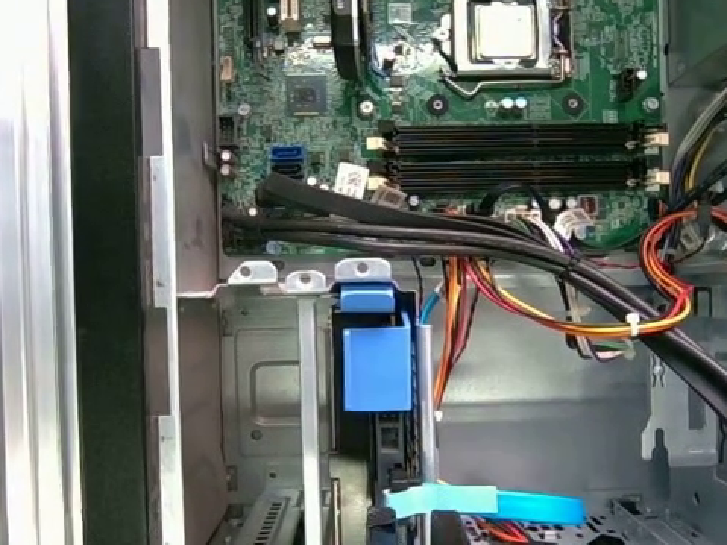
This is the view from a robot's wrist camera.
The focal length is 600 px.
**Question:** Which of the spot at pixel (169, 492) or the spot at pixel (551, 340) is the shorter distance from the camera?
**Answer:** The spot at pixel (169, 492).

**Question:** I want to know how far the spot at pixel (551, 340) is from the spot at pixel (582, 380). In cm, please.
**Answer:** Around 2.9 centimeters.

**Question:** What distance is the spot at pixel (582, 380) from the camera at in cm?
**Answer:** Around 34.2 centimeters.

**Question:** How far does the camera sit from the spot at pixel (574, 459) in cm?
**Answer:** Around 33.9 centimeters.

